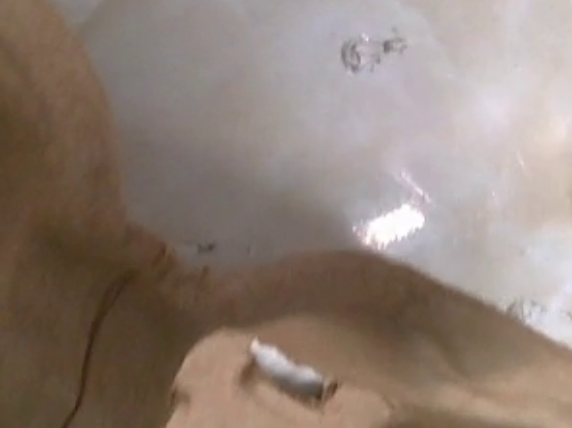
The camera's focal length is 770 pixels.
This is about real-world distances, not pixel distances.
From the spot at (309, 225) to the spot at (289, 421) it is 40 millimetres.
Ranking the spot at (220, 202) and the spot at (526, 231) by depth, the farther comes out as the spot at (526, 231).
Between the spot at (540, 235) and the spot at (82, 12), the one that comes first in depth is the spot at (82, 12).
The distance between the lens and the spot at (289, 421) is 159 millimetres.
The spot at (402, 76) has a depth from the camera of 153 millimetres.
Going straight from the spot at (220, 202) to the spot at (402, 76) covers 44 millimetres.
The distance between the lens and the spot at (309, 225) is 153 millimetres.
